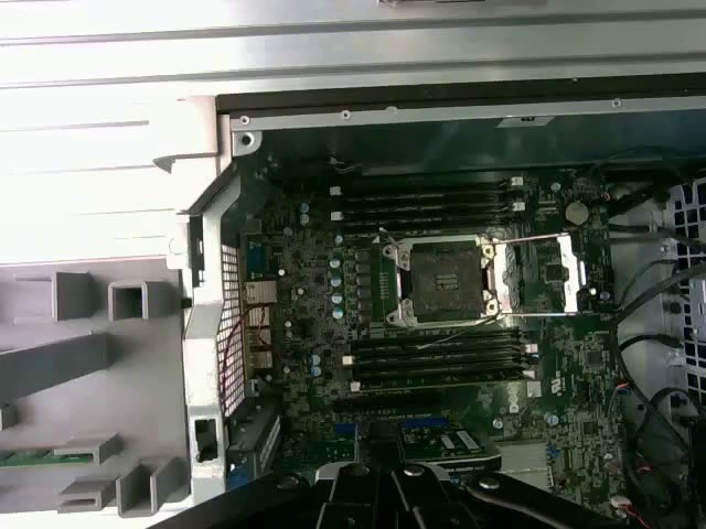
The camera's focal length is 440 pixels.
Is the spot at x=214, y=343 or the spot at x=45, y=27 the nearer one?
Answer:
The spot at x=214, y=343, I think.
Please determine whether the spot at x=361, y=100 is closer to the camera than the open socket near x=444, y=281.
Answer:
yes
How far away does the spot at x=66, y=34 sit from the point where this was shot? (Unit: centimeters)
Answer:
It's about 38.5 centimetres away.
I'd like the distance from the camera to the spot at x=194, y=17. (Unit: centimeters)
Answer:
Estimated at 38.7 centimetres.
Distance, the spot at x=30, y=90 to the open socket near x=444, y=281? (Unit: centimeters)
Answer:
Estimated: 39.8 centimetres.
Find the distance between the spot at x=30, y=90 and the camera. (Unit: centimeters)
Answer:
The depth is 38.2 centimetres.
Work out how far the spot at x=228, y=34 is from the camera's viewpoint. (Unit: centimeters)
Answer:
38.8 centimetres.
Q: distance between the spot at x=214, y=343 and the spot at x=228, y=34? (Unit: centimeters)
Answer:
Around 30.6 centimetres, point to point.
